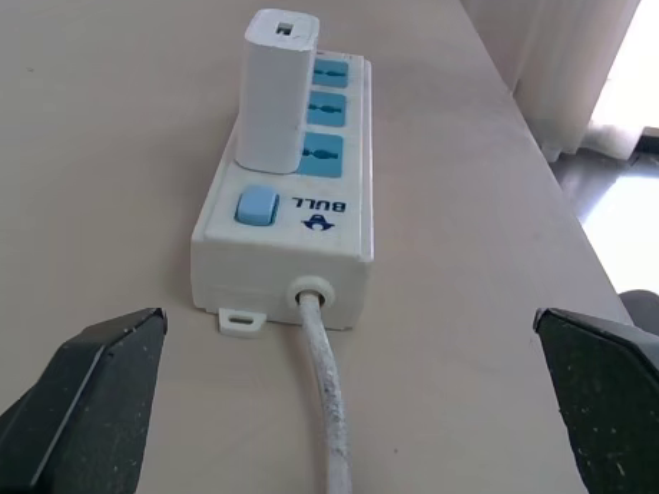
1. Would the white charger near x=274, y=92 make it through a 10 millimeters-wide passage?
no
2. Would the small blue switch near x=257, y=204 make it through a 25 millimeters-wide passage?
yes
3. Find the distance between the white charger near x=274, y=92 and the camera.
about 181 millimeters
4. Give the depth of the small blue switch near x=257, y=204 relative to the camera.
about 177 millimeters
